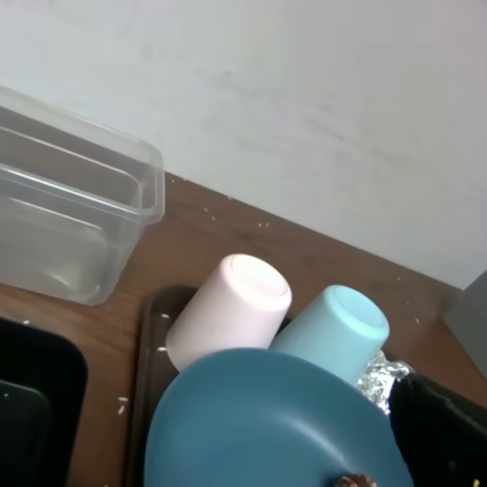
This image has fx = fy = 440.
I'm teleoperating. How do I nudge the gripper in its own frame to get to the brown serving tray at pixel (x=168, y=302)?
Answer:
14 mm to the left; 139 mm down; 248 mm forward
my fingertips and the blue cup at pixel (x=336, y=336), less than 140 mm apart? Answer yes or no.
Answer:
No
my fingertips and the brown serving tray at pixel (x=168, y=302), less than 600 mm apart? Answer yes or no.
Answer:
Yes
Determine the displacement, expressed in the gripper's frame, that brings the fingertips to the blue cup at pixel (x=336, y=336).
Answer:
109 mm to the right; 125 mm down; 183 mm forward
